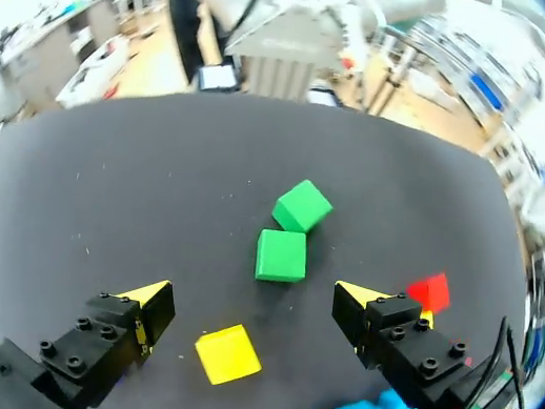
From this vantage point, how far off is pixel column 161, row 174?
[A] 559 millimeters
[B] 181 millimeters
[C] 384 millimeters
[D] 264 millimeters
[B] 181 millimeters
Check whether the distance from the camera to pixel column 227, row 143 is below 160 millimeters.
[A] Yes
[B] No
[B] No
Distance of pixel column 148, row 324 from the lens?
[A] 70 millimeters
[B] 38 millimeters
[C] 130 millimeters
[A] 70 millimeters
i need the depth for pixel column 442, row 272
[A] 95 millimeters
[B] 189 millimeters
[B] 189 millimeters
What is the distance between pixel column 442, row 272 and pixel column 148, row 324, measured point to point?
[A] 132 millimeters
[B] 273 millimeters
[B] 273 millimeters
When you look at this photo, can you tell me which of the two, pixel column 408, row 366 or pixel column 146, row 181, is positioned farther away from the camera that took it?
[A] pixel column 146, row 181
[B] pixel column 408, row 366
[A] pixel column 146, row 181
